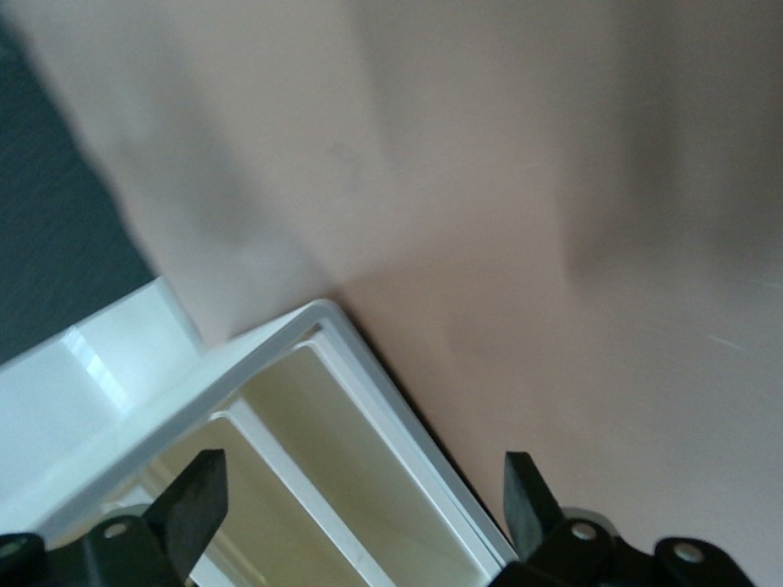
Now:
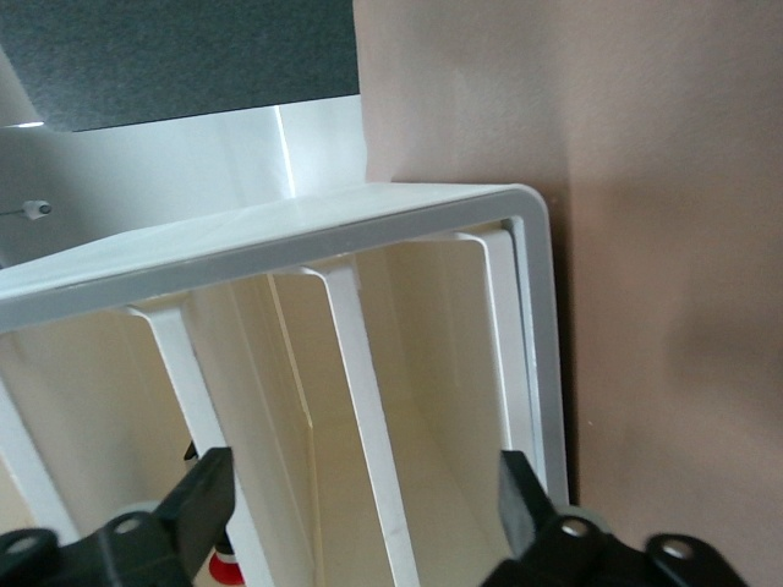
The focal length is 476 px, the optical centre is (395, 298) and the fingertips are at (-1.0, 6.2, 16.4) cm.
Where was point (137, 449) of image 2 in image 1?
out of view
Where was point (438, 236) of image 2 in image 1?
[281, 354]
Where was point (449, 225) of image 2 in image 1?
[285, 344]
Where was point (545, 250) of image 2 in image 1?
[351, 329]
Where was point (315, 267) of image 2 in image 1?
[218, 409]
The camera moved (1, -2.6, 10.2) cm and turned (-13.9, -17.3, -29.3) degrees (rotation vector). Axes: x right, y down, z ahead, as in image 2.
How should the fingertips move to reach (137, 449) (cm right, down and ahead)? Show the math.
In image 1: out of view, so can't triangulate
Depth by eye ≈ 25.1 cm
Right of the camera ≈ -13.8 cm
Down from the camera ≈ 8.0 cm
Offset = (right, down, depth) - fingertips = (-13.8, 8.0, 25.1) - (-1.0, 6.2, 16.4) = (-12.8, 1.8, 8.7) cm
Is that point where the fingertips would close? no
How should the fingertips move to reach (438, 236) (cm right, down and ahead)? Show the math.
In image 1: (281, 354)
Lens distortion: small, but the point shifts too little to triangulate reliably
Depth by eye ≈ 19.1 cm
Right of the camera = (x - centre x) × depth / focal length = (438 - 395) × 19.1 / 476 = 1.7 cm
Down from the camera = (y - centre y) × depth / focal length = (236 - 298) × 19.1 / 476 = -2.5 cm
Offset = (right, down, depth) - fingertips = (1.7, -2.5, 19.1) - (-1.0, 6.2, 16.4) = (2.7, -8.7, 2.7) cm
Is that point where the fingertips would close? no
